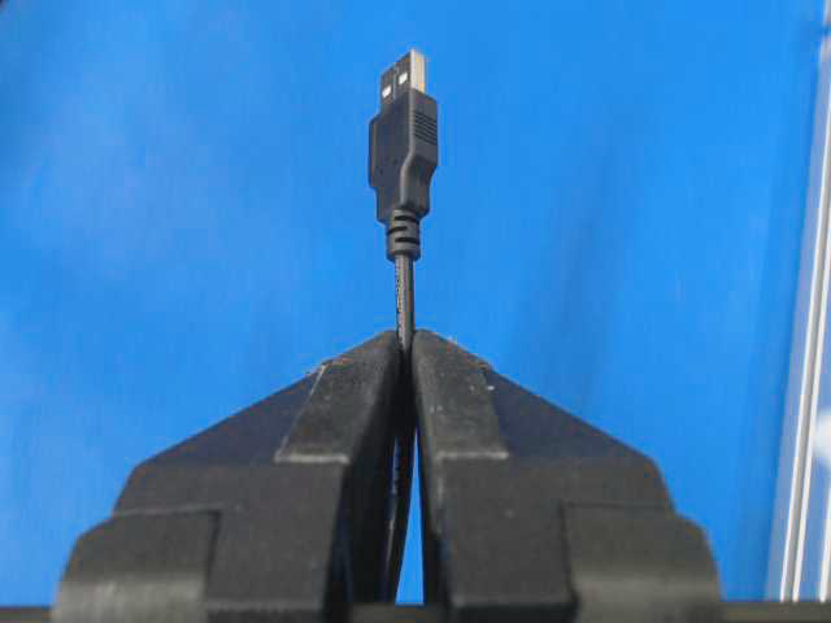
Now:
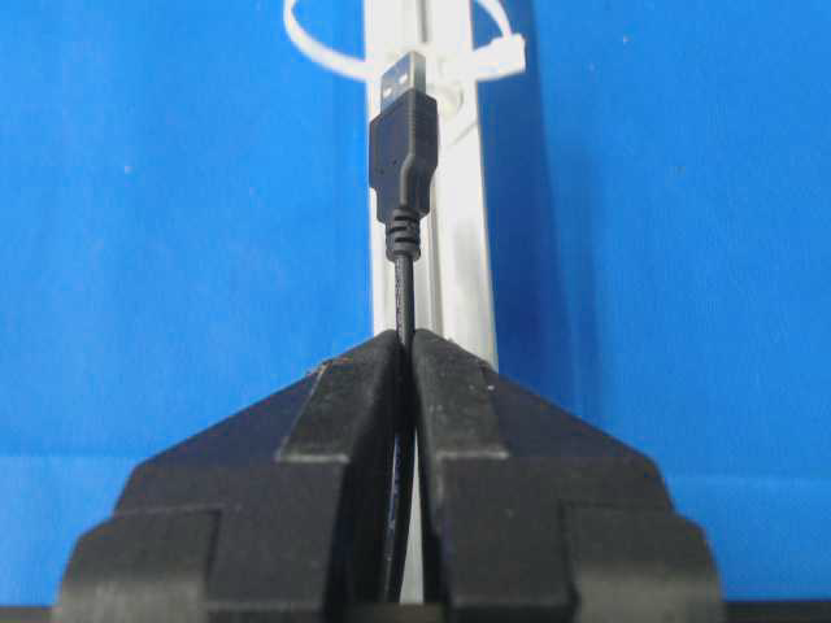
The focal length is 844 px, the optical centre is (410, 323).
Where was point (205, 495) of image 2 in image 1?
on the gripper
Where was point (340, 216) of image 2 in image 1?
[738, 560]
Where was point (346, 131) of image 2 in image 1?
[758, 458]
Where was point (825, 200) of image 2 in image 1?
out of view
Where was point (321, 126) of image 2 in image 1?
[732, 443]
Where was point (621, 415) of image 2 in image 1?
out of view
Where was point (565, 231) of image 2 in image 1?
out of view
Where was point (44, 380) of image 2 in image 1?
out of view
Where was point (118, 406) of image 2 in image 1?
out of view
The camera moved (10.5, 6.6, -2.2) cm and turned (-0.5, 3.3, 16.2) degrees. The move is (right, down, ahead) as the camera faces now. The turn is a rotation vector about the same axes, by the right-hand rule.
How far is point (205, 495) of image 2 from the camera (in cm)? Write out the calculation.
Same point in image 1: it moves with the camera, so can't triangulate
Depth by eye ≈ 7.4 cm
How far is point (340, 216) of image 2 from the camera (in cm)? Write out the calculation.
Same point in image 1: (738, 560)
Lens distortion: small
With the camera's turn undone = (738, 560) rotated by (0.5, -3.3, -16.2) degrees = (734, 455)
Parallax in x = 734 - 340 = 394 px
Pixels from centre = 734 - 410 = 324 px
Depth = (focal length · move right - pixels from centre · move ahead) / parallax = (844 · 10.5 - 324 · (-2.2)) / 394 = (8862 - (-712.8)) / 394 = 9574.8 / 394 = 24.3 cm
